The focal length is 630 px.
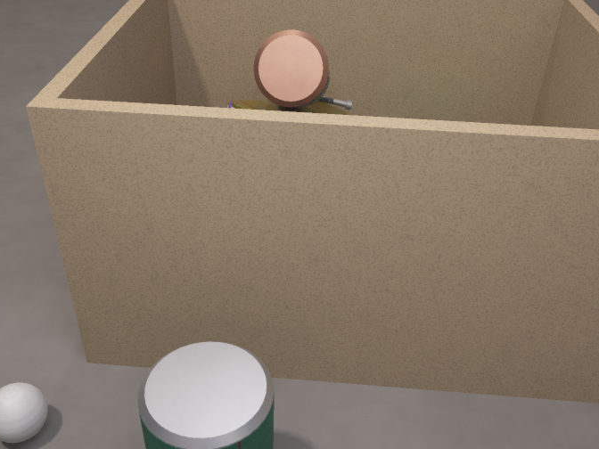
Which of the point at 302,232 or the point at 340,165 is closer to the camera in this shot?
the point at 340,165

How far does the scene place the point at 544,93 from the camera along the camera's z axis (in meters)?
0.627

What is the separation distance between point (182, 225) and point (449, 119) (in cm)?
36.3

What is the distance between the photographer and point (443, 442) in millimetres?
450

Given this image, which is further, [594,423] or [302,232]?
[594,423]

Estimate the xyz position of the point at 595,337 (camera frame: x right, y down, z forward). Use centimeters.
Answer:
(20.6, 7.8, 44.4)

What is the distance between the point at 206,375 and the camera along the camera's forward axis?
351 millimetres

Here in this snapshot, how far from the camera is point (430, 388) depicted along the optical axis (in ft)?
1.597

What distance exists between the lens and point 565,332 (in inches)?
17.45

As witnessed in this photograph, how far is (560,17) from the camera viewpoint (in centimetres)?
59.7

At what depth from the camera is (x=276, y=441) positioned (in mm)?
445

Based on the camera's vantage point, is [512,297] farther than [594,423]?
No

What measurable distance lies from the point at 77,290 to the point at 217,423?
0.182m

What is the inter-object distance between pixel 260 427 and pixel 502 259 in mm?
189

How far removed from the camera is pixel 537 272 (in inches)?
16.30

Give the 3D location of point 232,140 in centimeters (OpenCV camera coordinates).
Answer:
(-4.0, -5.0, 37.3)
